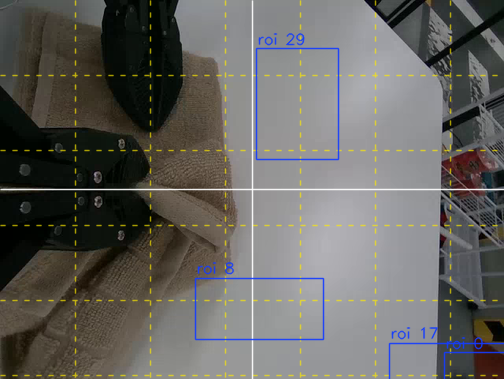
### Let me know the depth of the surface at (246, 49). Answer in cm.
41.4

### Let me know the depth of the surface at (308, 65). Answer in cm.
47.2

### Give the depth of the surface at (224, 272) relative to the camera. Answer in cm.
28.0

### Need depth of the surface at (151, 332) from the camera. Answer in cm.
24.2

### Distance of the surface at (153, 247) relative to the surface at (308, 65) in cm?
37.0

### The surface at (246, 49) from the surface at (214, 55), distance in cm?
5.8

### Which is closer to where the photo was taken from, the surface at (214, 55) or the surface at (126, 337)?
surface at (126, 337)

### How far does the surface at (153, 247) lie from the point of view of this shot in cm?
22.8

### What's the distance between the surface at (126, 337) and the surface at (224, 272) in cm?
9.5

